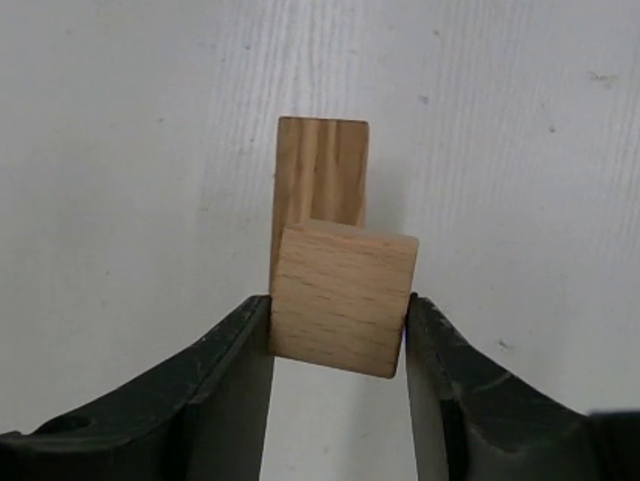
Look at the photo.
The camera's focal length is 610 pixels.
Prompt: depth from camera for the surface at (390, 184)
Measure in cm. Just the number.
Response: 29.7

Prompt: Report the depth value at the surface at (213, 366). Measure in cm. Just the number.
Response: 10.0

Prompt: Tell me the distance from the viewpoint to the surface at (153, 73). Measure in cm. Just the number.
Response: 30.5

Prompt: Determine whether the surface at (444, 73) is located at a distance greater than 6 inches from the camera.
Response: Yep.

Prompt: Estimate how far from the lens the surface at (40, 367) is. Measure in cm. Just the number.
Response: 32.1

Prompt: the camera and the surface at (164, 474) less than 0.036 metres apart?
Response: Nope.

